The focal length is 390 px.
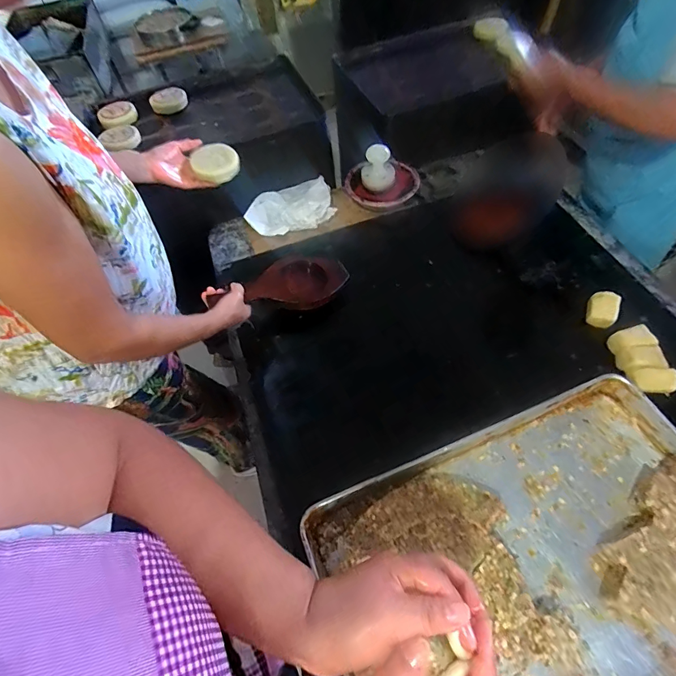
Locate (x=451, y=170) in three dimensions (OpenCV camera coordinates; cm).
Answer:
(32.2, -47.4, 110.5)

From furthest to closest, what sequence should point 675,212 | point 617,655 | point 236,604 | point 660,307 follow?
point 675,212
point 660,307
point 617,655
point 236,604

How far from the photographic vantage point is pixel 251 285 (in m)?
0.838

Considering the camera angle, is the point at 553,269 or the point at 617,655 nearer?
the point at 617,655

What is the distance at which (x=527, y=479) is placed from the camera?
25.05 inches

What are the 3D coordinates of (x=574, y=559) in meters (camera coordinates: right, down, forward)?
(0.351, 0.329, 0.578)

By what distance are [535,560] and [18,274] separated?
766 millimetres

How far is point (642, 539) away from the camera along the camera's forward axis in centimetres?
53.9

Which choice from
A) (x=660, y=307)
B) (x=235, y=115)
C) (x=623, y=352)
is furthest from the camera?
(x=235, y=115)

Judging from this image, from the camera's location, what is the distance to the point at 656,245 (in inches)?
37.34

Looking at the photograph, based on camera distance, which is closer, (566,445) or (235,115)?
(566,445)

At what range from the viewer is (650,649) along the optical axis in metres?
0.516

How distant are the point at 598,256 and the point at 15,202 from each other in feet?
3.384

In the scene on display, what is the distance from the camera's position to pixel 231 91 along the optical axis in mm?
1103

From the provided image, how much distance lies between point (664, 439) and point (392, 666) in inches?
24.39

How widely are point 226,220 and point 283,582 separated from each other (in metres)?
0.901

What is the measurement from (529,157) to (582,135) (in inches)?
5.01

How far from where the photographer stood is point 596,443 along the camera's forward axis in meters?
0.659

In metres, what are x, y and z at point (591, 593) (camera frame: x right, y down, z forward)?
(0.361, 0.363, 0.554)

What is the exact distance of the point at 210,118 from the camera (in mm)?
1044

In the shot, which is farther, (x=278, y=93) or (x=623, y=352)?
(x=278, y=93)

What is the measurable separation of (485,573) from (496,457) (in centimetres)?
19.1

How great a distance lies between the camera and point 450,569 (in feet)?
1.049
